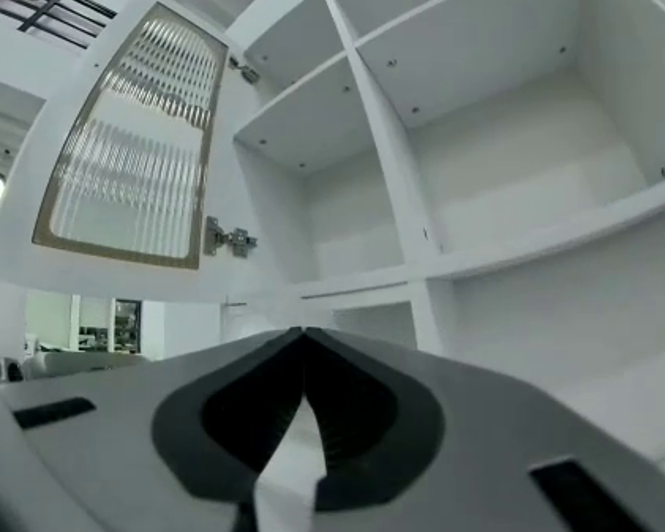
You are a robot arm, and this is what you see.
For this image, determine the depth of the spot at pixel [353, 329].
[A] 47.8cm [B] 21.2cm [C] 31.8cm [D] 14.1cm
[A] 47.8cm
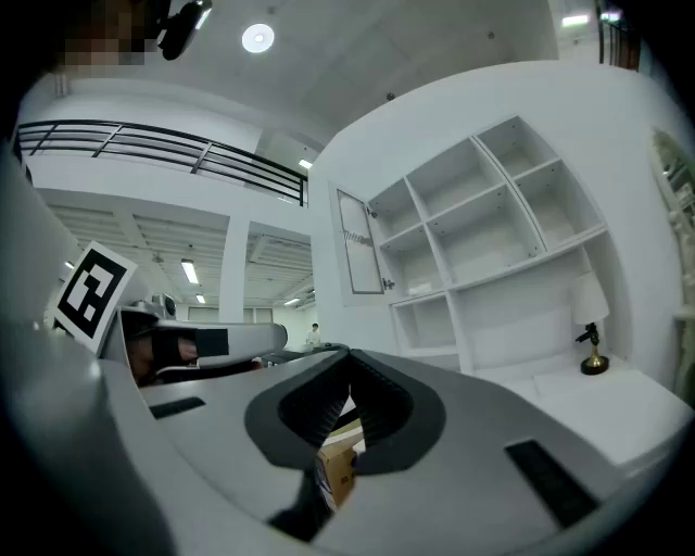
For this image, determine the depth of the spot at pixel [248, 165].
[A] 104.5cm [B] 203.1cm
[B] 203.1cm
